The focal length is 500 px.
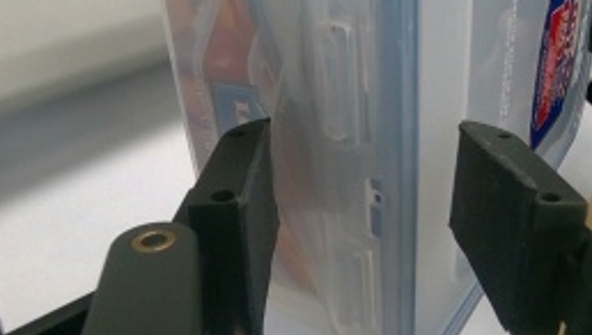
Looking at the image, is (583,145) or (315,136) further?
(583,145)

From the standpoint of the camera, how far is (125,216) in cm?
23.2

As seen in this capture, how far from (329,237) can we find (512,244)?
6.1 centimetres

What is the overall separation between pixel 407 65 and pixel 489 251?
4.0 cm

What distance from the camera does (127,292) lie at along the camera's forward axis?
6.8 cm

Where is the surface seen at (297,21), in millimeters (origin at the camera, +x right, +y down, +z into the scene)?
(0, -32, 112)

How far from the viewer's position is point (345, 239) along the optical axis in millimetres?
132

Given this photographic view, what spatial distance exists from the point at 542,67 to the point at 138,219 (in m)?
0.188

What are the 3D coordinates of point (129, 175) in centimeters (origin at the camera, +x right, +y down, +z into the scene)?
(-8.0, 0.4, 24.6)

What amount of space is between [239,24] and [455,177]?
6.7cm

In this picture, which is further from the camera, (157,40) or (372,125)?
(157,40)

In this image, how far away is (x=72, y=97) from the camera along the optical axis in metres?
0.260

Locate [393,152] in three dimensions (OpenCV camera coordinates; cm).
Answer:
(2.1, -0.3, 10.7)

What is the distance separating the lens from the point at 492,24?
0.151 metres

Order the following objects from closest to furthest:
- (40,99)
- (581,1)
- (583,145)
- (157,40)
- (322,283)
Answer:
(322,283) < (581,1) < (40,99) < (157,40) < (583,145)

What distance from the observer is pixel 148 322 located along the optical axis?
0.063m

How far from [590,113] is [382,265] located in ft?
1.518

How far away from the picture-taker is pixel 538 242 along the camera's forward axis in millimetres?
80

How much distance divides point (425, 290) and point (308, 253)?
0.122ft

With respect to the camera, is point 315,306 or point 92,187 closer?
point 315,306

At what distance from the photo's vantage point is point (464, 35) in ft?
0.425

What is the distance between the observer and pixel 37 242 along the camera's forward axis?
0.692ft

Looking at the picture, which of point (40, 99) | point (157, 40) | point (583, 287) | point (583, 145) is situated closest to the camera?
point (583, 287)
